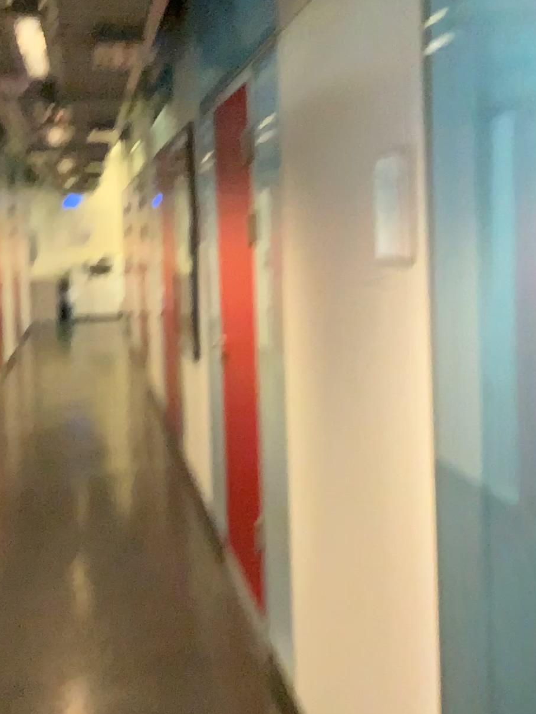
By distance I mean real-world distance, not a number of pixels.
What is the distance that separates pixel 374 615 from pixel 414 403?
62 centimetres

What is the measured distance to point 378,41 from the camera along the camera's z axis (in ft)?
6.15

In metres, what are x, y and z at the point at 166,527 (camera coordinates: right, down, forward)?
(-0.52, 0.87, 5.00)

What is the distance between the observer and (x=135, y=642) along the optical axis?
3.69 m

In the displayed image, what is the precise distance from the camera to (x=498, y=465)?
1.69 meters

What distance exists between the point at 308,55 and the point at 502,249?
1.12m

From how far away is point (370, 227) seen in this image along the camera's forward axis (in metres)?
1.98

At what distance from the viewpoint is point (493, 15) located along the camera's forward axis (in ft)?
5.14

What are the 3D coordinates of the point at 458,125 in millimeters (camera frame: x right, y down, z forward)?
(337, -409, 1628)

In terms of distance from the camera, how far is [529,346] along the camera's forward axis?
167 cm

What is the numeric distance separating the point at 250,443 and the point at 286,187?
1325 mm

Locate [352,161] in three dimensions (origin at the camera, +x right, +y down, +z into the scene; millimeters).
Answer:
(191, -445, 2105)

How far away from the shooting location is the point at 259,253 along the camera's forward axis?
342 cm

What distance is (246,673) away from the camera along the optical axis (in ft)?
11.1

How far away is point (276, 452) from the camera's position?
3209 mm
